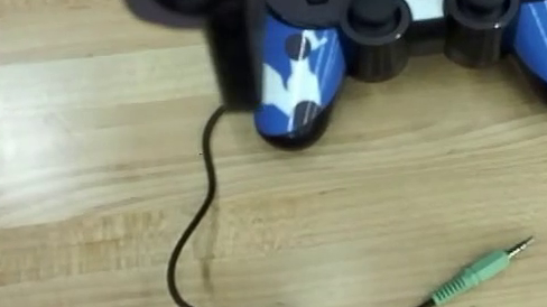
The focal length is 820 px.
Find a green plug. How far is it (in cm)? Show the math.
Position in the image: (490, 266)
Edges: (432, 300), (533, 239)
Size in pixels = √((533 - 432)² + (300 - 239)²) = 118 px
Real size ≈ 4.3 cm
Depth = focal length · real size / size in pixels = 820 · 4.3 / 118 = 29.9 cm
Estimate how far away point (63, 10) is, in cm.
33.0
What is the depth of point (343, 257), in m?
0.29
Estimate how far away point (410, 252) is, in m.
0.30
